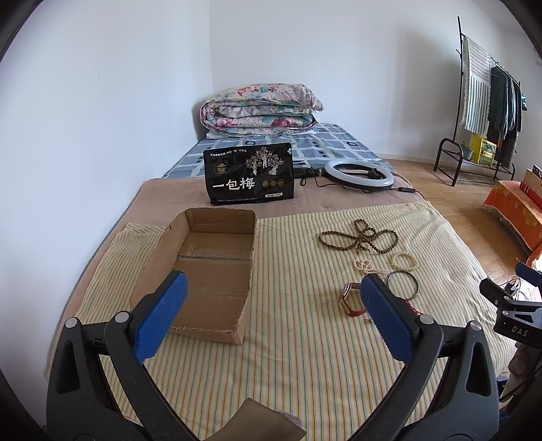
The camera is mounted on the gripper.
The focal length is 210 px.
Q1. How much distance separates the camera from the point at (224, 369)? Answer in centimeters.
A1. 22.2cm or so.

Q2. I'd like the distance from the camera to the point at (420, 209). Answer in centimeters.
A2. Estimated at 50.2cm.

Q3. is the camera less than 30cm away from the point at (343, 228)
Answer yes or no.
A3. No

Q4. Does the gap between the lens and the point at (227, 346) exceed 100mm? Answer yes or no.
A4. Yes

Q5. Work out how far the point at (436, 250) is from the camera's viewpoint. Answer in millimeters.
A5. The point at (436, 250) sits about 375mm away.

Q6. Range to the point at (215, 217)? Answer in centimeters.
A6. The point at (215, 217) sits about 43.5cm away.

